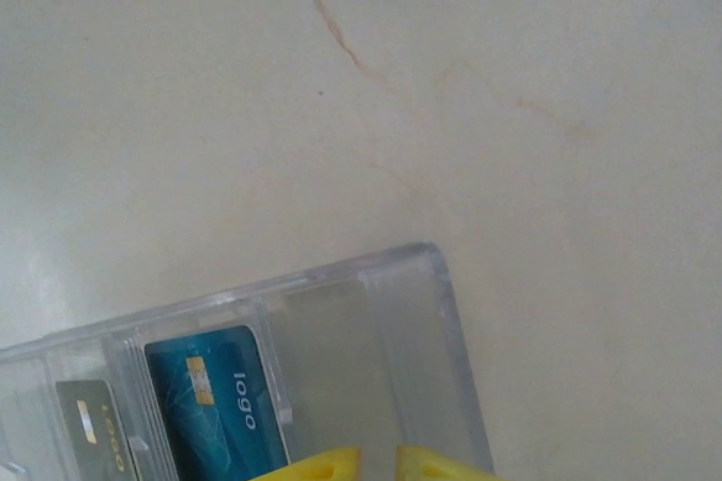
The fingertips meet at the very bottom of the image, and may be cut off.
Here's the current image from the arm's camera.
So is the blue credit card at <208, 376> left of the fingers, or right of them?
Going by the photo, left.

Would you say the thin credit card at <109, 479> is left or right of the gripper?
left

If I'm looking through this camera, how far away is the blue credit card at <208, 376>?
Depth: 10.3 centimetres.

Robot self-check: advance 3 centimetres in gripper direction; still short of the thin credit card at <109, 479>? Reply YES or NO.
NO

